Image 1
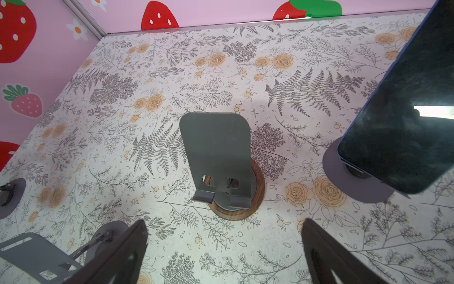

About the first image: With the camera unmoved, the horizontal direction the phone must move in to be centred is left.
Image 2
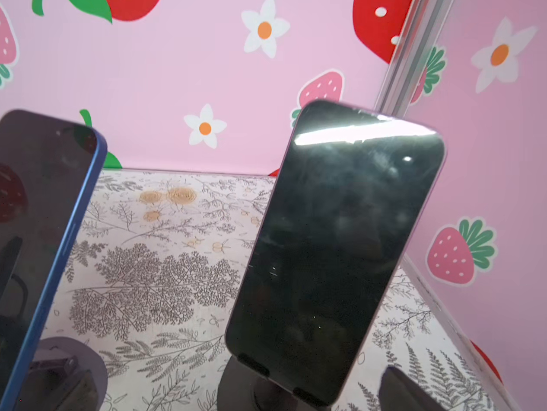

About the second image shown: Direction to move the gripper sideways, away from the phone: left.
